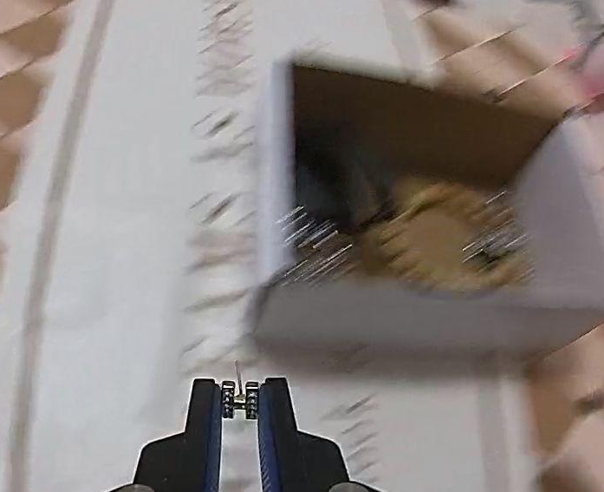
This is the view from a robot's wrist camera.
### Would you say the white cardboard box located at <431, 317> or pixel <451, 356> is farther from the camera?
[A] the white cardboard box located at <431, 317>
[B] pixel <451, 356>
[B]

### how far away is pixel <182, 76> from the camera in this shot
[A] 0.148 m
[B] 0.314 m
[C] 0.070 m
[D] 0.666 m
[B]

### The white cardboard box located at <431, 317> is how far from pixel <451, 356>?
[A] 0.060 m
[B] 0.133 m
[A]

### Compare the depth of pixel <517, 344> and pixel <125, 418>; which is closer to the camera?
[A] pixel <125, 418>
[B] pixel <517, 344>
[A]

